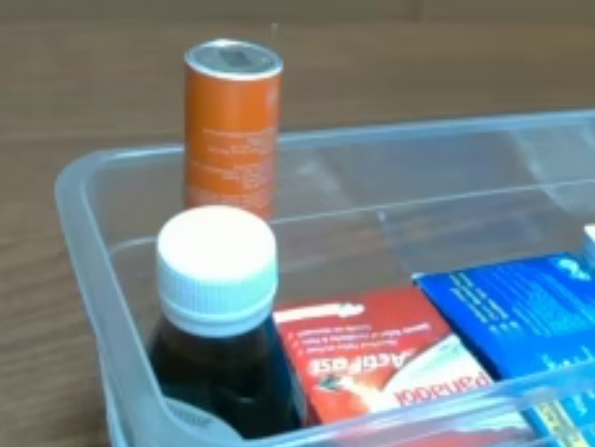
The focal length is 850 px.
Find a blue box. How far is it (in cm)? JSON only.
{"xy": [531, 310], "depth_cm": 34.7}
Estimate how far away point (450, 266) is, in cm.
37.0
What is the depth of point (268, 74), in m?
0.238
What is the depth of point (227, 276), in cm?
20.9
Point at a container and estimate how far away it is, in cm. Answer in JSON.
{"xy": [427, 196], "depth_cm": 33.5}
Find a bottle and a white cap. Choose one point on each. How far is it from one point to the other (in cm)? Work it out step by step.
Bottle: pixel (214, 349), depth ≈ 21.9 cm
White cap: pixel (214, 245), depth ≈ 21.4 cm
Difference in the image plane ≈ 2.7 cm
Depth difference = 21.9 - 21.4 = 0.5 cm
Distance = sqrt(difference in the image plane^2 + depth difference^2) = sqrt(2.7^2 + 0.5^2) = 2.7 cm
